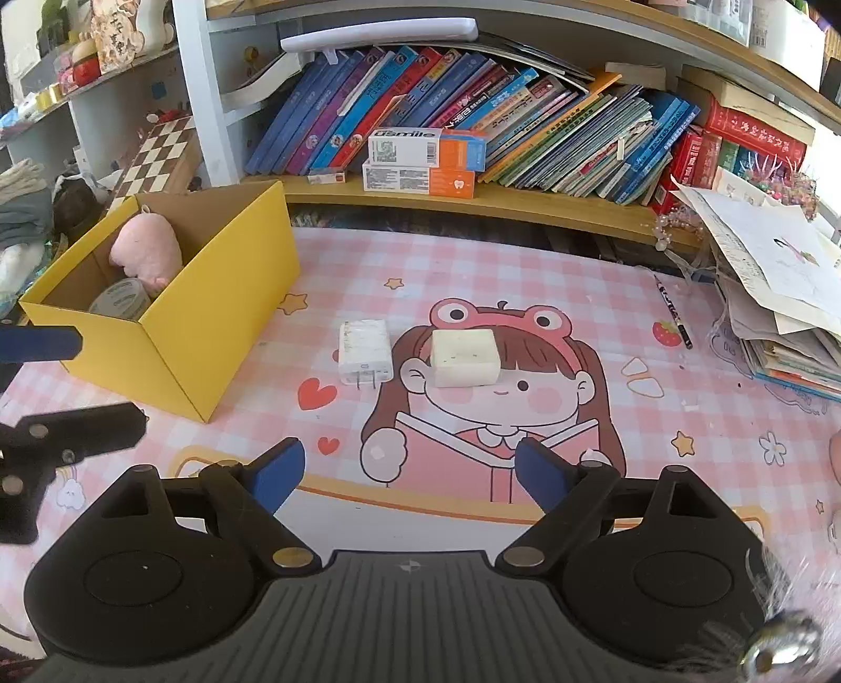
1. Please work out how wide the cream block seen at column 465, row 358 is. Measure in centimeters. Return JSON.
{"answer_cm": 5.6}
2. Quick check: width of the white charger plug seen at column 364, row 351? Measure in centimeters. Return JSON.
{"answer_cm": 4.3}
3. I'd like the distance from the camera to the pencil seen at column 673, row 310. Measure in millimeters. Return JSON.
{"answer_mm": 379}
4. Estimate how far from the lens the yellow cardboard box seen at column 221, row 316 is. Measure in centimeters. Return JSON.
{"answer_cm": 30.5}
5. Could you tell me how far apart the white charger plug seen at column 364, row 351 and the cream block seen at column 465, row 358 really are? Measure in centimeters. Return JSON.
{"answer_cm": 8.2}
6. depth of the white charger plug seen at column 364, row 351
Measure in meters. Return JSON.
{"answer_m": 0.318}
